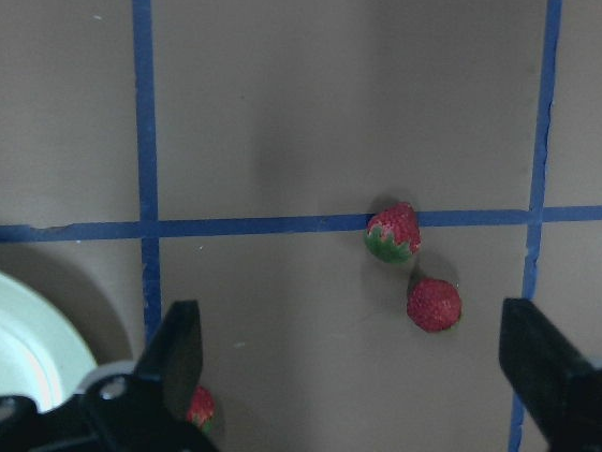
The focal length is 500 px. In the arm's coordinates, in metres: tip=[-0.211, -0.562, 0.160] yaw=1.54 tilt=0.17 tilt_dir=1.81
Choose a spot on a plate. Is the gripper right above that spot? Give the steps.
Plate: pixel (21, 349)
Where the gripper would land: (299, 219)
Gap right in the image ≈ -0.159 m
Gap up in the image ≈ -0.065 m
Image right, in the arm's axes = (cos(yaw), sin(yaw)) = (cos(1.54), sin(1.54)) = (0.031, 1.000)
Image up, in the arm's axes = (-sin(yaw), cos(yaw)) = (-1.000, 0.031)
Move = gap right × image right + gap up × image up = -0.159 × (0.031, 1.000) + (-0.065) × (-1.000, 0.031) = (0.060, -0.161) m
Goal = tip + move = (-0.211, -0.562) + (0.060, -0.161) = (-0.151, -0.723) m
Length of the move = √(0.060² + (-0.161)²) = 0.172 m
Lined up (within 0.02 m)? 0.172 ≥ 0.02, so no
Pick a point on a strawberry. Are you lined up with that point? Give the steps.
Strawberry: pixel (392, 237)
Where the gripper would land: (299, 219)
Gap right in the image ≈ 0.049 m
Gap up in the image ≈ -0.007 m
Image right, in the arm's axes = (cos(yaw), sin(yaw)) = (cos(1.54), sin(1.54)) = (0.031, 1.000)
Image up, in the arm's axes = (-sin(yaw), cos(yaw)) = (-1.000, 0.031)
Move = gap right × image right + gap up × image up = 0.049 × (0.031, 1.000) + (-0.007) × (-1.000, 0.031) = (0.009, 0.049) m
Goal = tip + move = (-0.211, -0.562) + (0.009, 0.049) = (-0.202, -0.513) m
Length of the move = √(0.009² + 0.049²) = 0.050 m
Lined up (within 0.02 m)? 0.050 ≥ 0.02, so no
